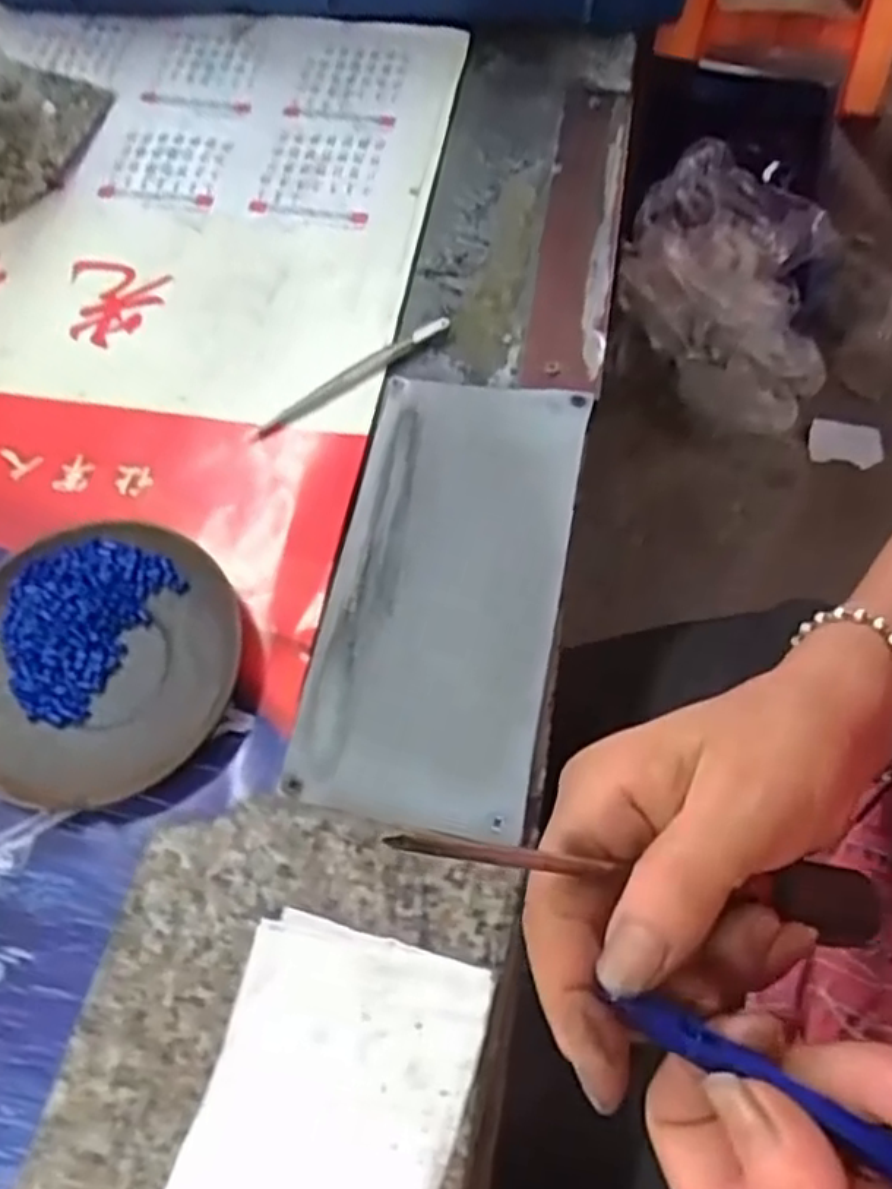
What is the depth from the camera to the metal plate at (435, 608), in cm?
38.0
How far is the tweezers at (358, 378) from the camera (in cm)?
42.4
